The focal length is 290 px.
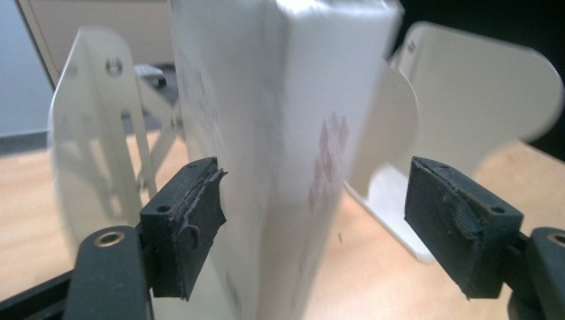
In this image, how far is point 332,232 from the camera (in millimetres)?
285

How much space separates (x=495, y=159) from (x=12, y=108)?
5.427 ft

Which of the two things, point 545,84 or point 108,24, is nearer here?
point 545,84

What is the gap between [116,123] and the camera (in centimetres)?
20.1

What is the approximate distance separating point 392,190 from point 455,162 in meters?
0.073

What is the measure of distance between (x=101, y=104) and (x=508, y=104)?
1.049ft

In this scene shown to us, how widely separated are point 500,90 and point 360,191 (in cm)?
15.3

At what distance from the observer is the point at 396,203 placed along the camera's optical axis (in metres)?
0.325

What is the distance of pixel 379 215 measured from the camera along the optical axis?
30.7 cm

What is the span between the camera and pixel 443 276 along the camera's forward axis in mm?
259

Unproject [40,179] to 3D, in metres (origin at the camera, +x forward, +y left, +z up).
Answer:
(0.303, 0.256, -0.020)

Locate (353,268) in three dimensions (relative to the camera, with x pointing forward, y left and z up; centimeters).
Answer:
(25.6, -6.3, -9.6)

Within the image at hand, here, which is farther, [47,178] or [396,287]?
[47,178]

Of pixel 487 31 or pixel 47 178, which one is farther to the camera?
pixel 487 31

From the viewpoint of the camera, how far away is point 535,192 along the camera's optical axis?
37.7cm

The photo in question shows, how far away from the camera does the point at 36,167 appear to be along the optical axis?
315 millimetres

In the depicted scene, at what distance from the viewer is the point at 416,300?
23.9 cm

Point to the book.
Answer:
(293, 100)
